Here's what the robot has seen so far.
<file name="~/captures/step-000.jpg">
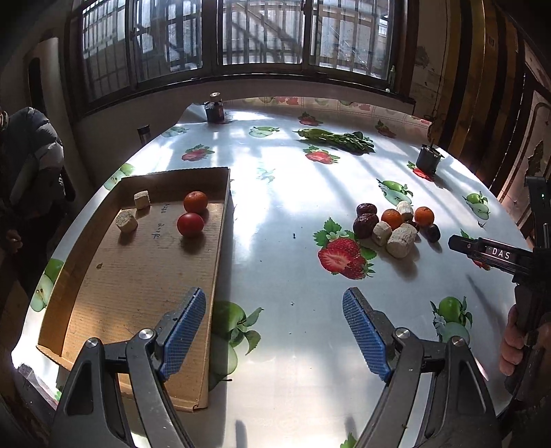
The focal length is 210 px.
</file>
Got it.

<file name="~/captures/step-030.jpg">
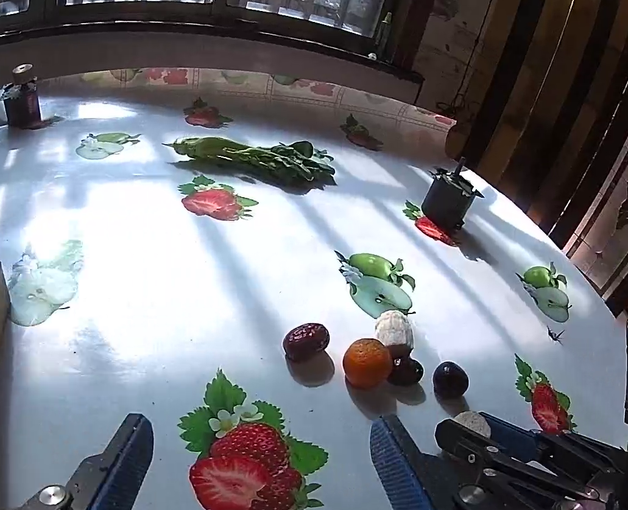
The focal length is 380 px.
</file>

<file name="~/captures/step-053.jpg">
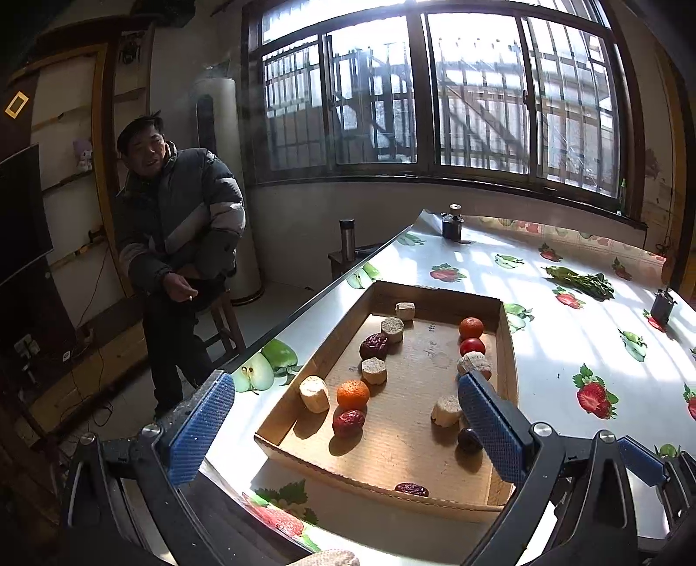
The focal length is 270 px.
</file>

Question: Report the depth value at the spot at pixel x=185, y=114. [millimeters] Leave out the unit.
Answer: 1268

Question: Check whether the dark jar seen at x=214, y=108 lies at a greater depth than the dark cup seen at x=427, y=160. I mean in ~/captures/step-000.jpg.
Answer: Yes.

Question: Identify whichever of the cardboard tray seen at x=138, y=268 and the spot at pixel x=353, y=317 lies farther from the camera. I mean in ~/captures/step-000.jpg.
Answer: cardboard tray seen at x=138, y=268

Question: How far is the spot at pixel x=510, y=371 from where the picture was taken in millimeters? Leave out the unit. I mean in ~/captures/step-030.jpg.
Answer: 286

